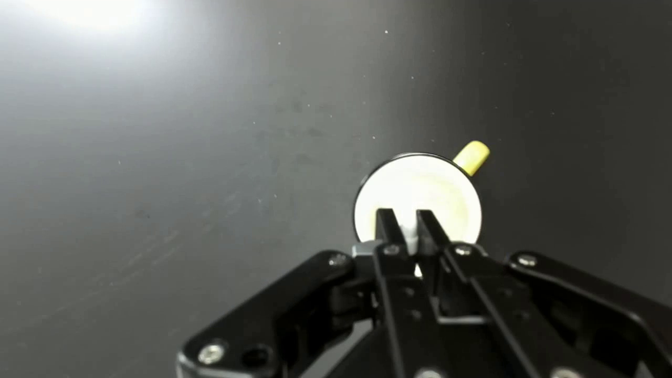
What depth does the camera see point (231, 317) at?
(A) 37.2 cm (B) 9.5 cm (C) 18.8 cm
(B) 9.5 cm
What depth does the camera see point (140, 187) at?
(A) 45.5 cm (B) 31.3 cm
(A) 45.5 cm
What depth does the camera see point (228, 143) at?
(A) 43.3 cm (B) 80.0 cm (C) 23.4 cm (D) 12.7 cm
(A) 43.3 cm
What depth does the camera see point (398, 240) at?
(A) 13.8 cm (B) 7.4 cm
(A) 13.8 cm
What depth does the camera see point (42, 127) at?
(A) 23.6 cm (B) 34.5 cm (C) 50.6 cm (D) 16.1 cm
(C) 50.6 cm
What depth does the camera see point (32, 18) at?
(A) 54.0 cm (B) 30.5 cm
(A) 54.0 cm
